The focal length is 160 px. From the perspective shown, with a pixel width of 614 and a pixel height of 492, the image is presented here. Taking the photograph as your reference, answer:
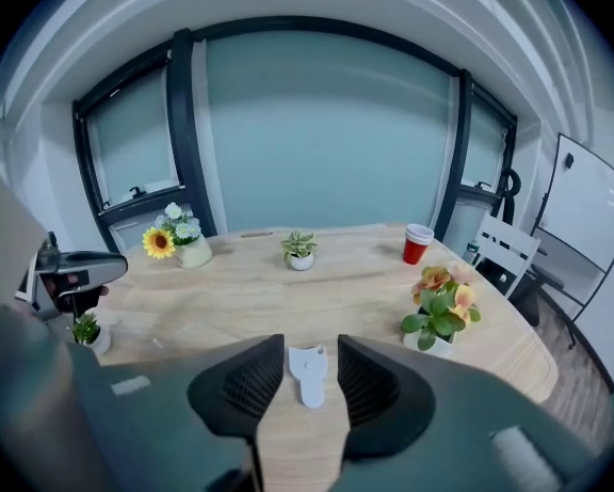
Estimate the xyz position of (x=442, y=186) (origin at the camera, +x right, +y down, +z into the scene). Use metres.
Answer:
(1.021, -0.468, 0.958)

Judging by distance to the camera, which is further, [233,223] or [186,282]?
[233,223]

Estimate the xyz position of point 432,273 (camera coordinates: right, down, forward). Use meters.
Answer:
(0.178, 0.037, 0.190)

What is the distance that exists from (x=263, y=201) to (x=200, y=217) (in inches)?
14.43

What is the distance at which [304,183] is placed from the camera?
0.89 m

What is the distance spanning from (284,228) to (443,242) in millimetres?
1535

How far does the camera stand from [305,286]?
0.35 metres

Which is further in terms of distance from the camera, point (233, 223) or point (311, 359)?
point (233, 223)

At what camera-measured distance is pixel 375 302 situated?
0.30 meters

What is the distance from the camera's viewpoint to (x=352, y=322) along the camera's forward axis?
0.27 m

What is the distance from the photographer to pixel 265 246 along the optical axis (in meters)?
0.52

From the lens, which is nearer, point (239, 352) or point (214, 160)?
point (239, 352)

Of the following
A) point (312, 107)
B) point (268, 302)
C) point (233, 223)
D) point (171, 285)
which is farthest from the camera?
point (233, 223)

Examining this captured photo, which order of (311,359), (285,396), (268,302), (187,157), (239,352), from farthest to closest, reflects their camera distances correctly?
(187,157), (268,302), (311,359), (285,396), (239,352)

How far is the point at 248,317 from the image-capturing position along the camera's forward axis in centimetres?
28.1

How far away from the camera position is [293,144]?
77.8 centimetres

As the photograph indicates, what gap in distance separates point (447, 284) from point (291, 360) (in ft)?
0.79

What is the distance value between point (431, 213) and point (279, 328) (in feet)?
4.62

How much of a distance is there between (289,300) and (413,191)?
114.7 centimetres

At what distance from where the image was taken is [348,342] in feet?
0.31

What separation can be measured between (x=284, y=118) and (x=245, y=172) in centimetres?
34.6

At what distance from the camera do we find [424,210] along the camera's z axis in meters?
1.07

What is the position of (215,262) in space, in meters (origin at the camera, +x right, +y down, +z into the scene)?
(-0.273, 0.045, 0.440)
